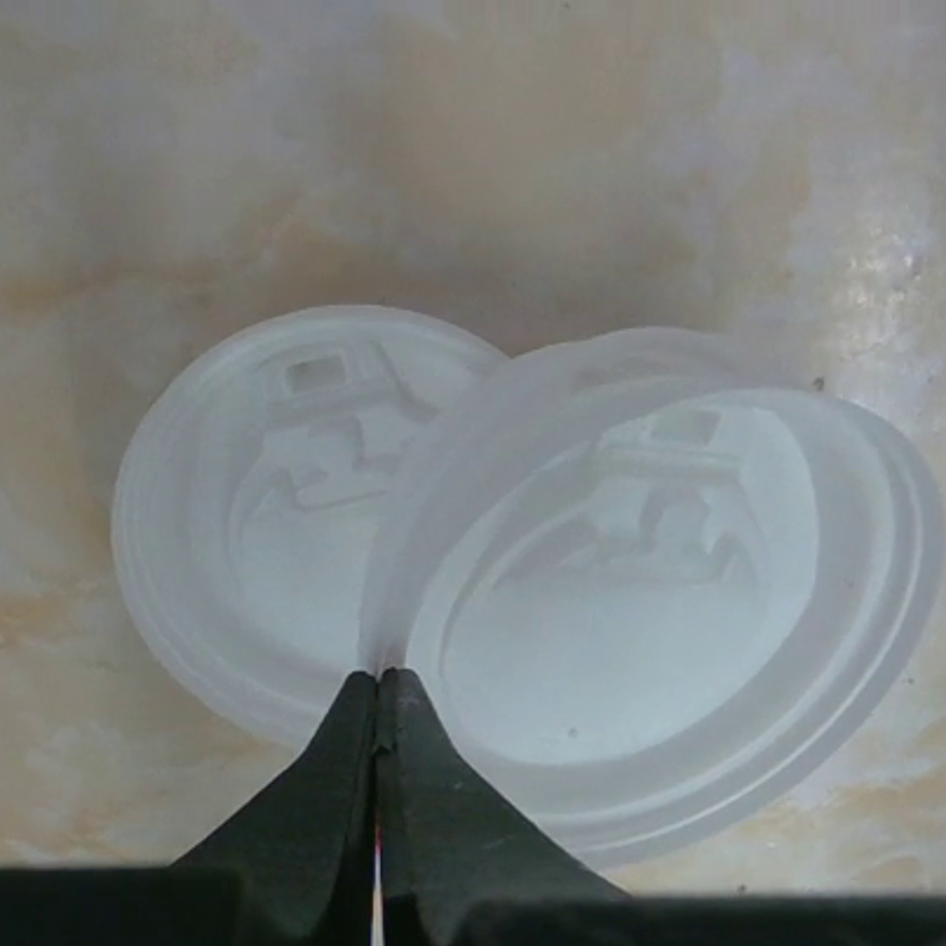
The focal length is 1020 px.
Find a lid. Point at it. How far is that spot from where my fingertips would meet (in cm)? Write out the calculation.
Where the fingertips would meet: pixel (380, 695), depth ≈ 14.9 cm
Lid: pixel (658, 562), depth ≈ 16.6 cm
Ahead = object depth - fingertip depth = 16.6 - 14.9 = 1.7 cm
Right of the fingertips ≈ 4.5 cm
Down from the fingertips ≈ -2.0 cm
Straight-line distance = sqrt(ahead^2 + right^2 + down^2) = sqrt(1.7^2 + 4.5^2 + (-2.0)^2) = 5.2 cm
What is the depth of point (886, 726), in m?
0.228
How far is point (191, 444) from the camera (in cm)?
20.1
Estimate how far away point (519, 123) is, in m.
0.184
